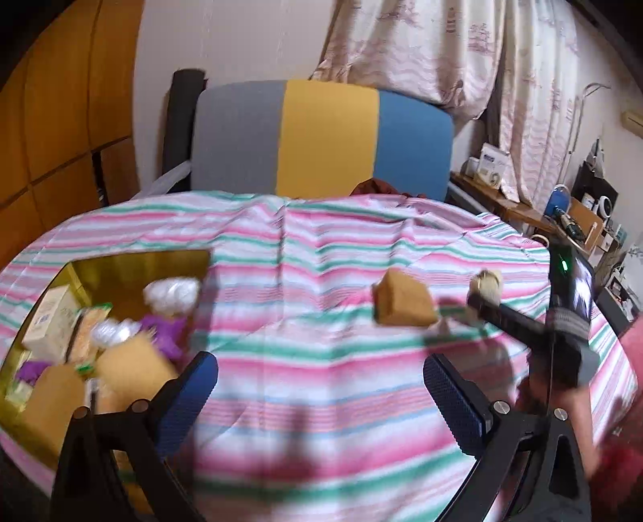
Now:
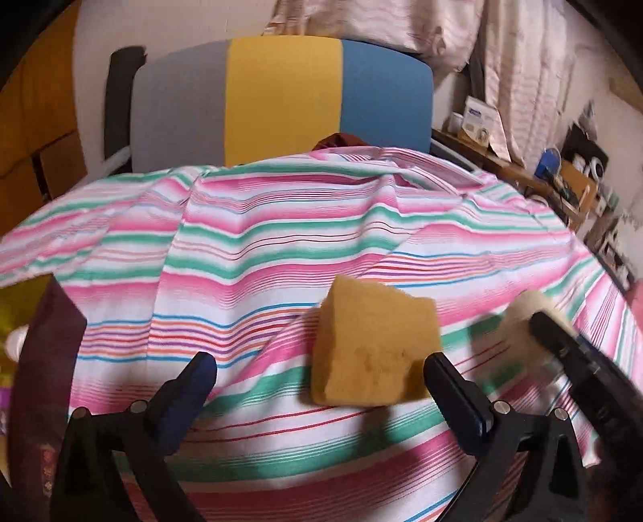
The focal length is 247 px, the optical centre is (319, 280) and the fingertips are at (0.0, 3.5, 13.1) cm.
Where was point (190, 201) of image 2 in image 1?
[285, 223]
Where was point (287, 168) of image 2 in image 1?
[343, 209]
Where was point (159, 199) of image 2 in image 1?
[258, 217]
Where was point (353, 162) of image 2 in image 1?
[386, 208]
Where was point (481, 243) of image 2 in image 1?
[469, 266]
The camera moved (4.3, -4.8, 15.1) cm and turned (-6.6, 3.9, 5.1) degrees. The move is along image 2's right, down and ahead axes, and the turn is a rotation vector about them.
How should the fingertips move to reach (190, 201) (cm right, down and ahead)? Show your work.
Same point in image 1: (285, 223)
Lens distortion: too large to triangulate
Depth ≈ 22.7 cm
Right of the camera ≈ -13.7 cm
Down from the camera ≈ -8.5 cm
Offset = (right, down, depth) − fingertips = (-13.7, -8.5, 22.7) − (0.0, 3.5, 13.1) = (-13.7, -12.0, 9.6) cm
Would the fingertips close on that exact spot? no
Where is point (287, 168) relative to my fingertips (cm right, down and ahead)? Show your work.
Same point in image 1: (343, 209)
Lens distortion: too large to triangulate
Depth ≈ 29.0 cm
Right of the camera ≈ -4.1 cm
Down from the camera ≈ -14.3 cm
Offset = (right, down, depth) − fingertips = (-4.1, -14.3, 29.0) − (0.0, 3.5, 13.1) = (-4.1, -17.8, 15.9) cm
Would the fingertips close on that exact spot? no
